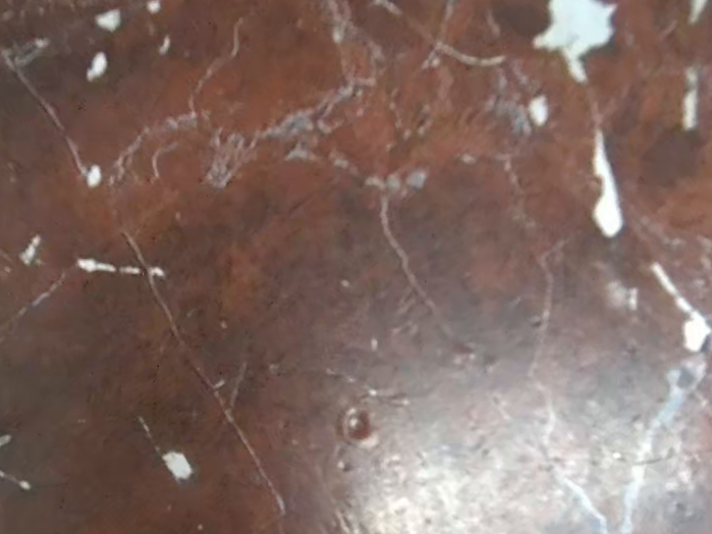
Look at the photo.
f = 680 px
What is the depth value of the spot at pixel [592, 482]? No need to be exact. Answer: About 12 centimetres
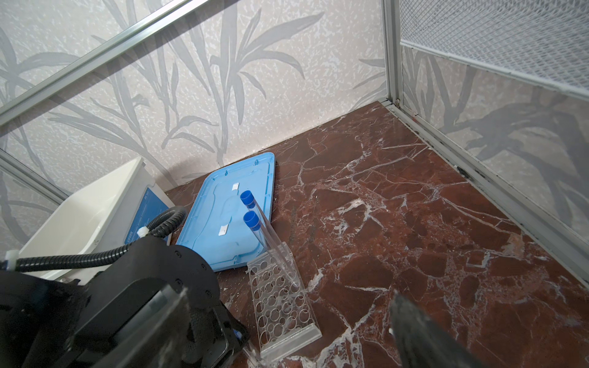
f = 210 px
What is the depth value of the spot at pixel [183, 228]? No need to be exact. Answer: About 53 centimetres
